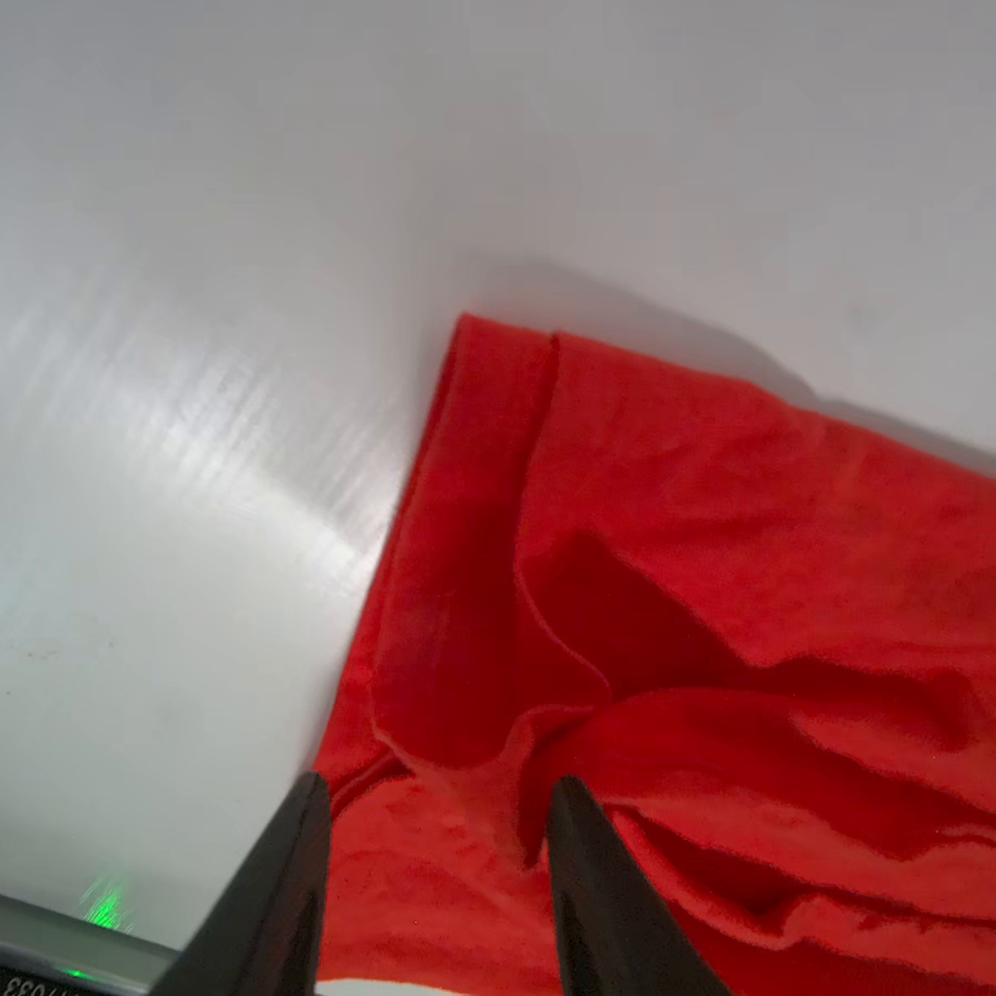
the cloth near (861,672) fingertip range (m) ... 0.119
